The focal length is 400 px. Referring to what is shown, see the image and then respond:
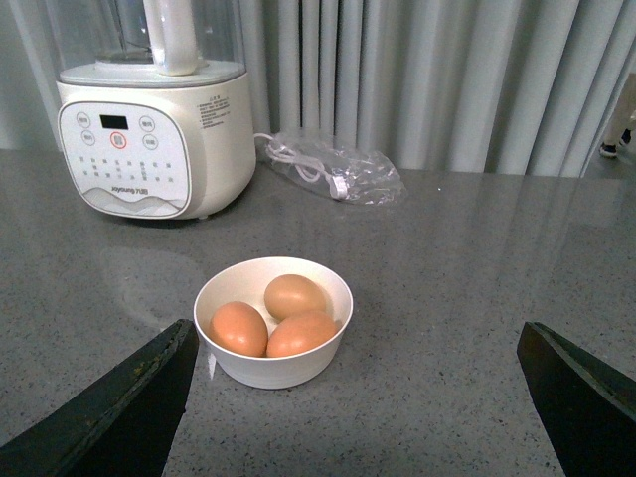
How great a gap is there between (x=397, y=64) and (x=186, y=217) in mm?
426

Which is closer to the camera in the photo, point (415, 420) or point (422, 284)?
point (415, 420)

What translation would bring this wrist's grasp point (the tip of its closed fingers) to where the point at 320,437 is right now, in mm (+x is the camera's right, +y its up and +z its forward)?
(-7, -105, 158)

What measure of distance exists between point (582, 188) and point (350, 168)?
1.273ft

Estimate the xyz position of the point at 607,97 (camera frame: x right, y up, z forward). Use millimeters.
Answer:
(451, 227, 612)

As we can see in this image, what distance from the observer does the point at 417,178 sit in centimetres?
66.6

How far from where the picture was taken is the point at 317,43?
61.6cm

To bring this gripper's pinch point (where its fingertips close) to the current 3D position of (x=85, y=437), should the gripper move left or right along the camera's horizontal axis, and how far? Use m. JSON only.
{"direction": "left", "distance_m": 0.045}

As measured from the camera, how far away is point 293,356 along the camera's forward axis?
10.04 inches

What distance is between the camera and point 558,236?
0.501 metres

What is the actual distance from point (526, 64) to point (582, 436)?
2.253ft

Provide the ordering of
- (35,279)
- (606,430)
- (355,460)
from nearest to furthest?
(606,430) → (355,460) → (35,279)

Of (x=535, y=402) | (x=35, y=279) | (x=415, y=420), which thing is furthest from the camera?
(x=35, y=279)

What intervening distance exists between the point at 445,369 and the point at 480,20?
546 millimetres

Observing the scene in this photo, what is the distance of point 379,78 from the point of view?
2.079 ft

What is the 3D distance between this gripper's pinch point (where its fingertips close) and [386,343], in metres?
0.245

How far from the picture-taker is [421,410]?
27.6cm

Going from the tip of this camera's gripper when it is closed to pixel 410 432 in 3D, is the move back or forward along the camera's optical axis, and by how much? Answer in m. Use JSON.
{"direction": "forward", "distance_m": 0.161}

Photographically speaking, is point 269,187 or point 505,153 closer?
point 269,187

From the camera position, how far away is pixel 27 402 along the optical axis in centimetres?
27.7

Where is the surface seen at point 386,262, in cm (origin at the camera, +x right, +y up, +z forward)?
(7.4, -2.2, 43.9)

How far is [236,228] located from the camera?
0.502 metres

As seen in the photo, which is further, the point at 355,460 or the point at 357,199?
the point at 357,199

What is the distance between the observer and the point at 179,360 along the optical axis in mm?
90

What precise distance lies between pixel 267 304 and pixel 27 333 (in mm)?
209

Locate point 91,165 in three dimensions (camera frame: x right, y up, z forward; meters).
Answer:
(-0.258, 0.089, 0.446)

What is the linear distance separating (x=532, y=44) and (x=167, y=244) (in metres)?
0.609
